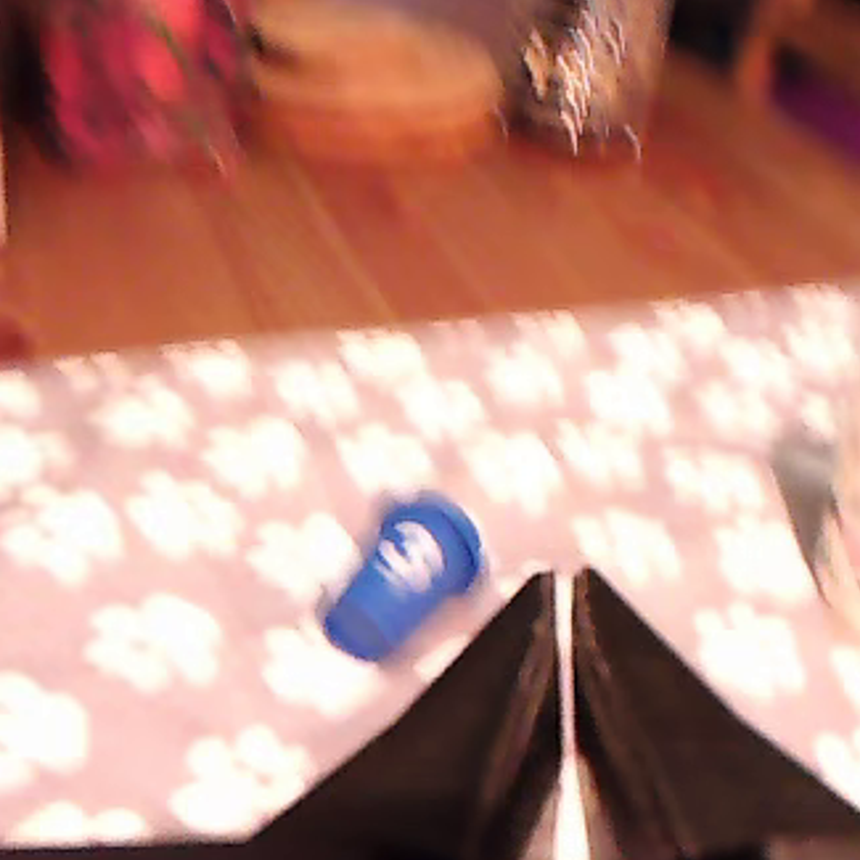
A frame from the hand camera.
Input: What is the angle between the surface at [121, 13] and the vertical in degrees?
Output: About 1°.
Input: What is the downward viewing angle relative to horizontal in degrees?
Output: About 33°.
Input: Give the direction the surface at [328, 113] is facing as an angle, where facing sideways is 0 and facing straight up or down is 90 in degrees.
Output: About 5°.
